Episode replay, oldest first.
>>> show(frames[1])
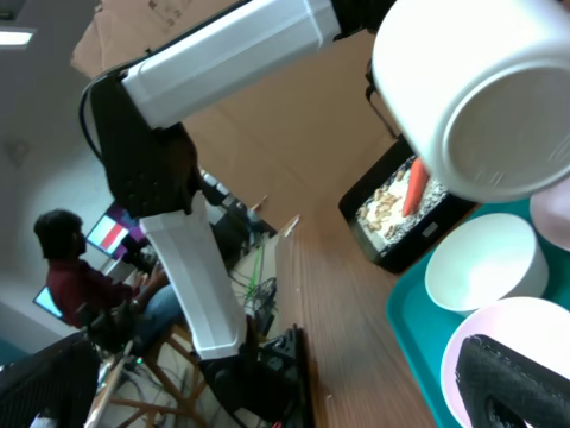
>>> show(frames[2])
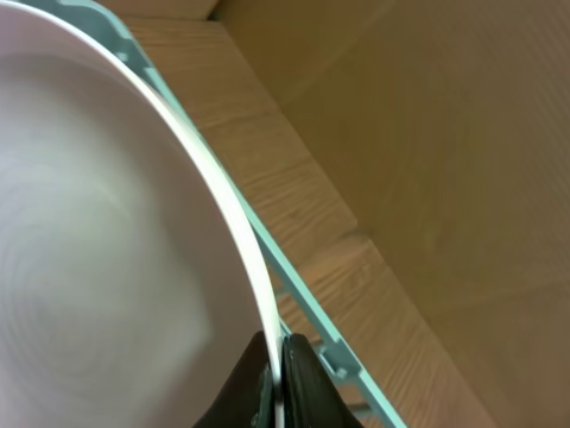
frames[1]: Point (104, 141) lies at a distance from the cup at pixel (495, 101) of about 30.9 cm.
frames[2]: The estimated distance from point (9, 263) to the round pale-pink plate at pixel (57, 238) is 2.6 cm.
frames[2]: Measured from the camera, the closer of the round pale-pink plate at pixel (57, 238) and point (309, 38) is the round pale-pink plate at pixel (57, 238).
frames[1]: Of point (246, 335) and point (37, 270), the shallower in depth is point (246, 335).
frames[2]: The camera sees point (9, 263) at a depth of 13.3 cm.
